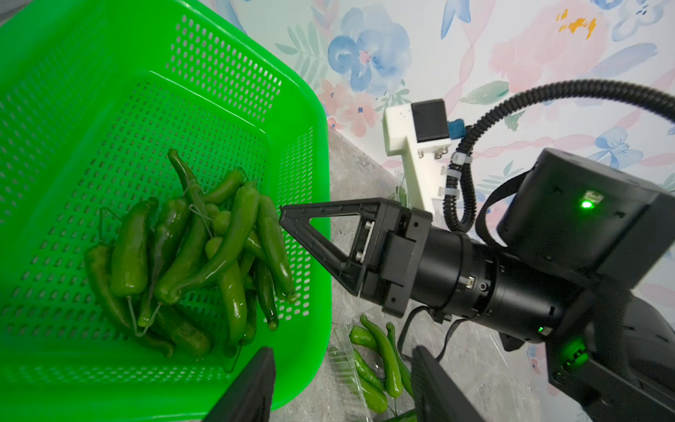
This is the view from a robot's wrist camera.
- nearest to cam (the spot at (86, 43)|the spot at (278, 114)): spot at (86, 43)
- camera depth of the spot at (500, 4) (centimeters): 40.4
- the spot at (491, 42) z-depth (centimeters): 44.3
